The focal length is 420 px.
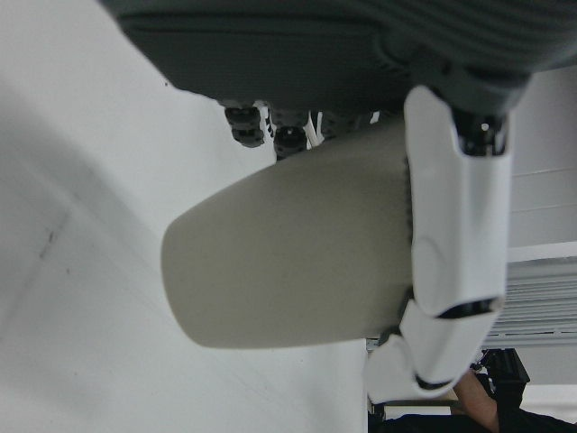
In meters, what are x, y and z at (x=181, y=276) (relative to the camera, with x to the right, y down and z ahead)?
(-0.035, 0.020, 0.135)

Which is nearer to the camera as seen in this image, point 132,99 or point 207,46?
point 207,46

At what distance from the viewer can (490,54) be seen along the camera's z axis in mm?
61

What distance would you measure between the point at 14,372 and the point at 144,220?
6.12 inches

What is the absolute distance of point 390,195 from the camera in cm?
10.4

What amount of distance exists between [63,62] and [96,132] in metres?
0.052

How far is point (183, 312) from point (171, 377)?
10.69 inches

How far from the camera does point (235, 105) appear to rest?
0.151 metres

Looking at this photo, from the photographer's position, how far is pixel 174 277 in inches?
5.43

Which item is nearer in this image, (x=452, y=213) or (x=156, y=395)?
(x=452, y=213)

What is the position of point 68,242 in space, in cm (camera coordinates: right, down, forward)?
(-15.1, 1.9, 28.4)

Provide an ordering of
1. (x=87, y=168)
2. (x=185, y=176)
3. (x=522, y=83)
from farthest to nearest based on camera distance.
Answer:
(x=185, y=176), (x=87, y=168), (x=522, y=83)

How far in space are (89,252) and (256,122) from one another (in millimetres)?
197

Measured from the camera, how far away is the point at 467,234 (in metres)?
0.077

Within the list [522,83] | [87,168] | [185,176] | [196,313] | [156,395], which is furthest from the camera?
[185,176]

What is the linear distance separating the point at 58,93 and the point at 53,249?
110 millimetres

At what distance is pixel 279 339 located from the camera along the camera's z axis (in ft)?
0.410

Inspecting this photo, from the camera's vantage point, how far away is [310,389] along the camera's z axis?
75.1 centimetres

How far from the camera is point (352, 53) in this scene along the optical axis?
78mm

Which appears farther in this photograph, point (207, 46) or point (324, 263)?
point (324, 263)

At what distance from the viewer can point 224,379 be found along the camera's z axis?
1.518 feet

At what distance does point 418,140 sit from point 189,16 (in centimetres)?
4.8

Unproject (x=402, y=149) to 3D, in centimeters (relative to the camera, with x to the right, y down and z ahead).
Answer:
(2.8, -1.6, 10.5)
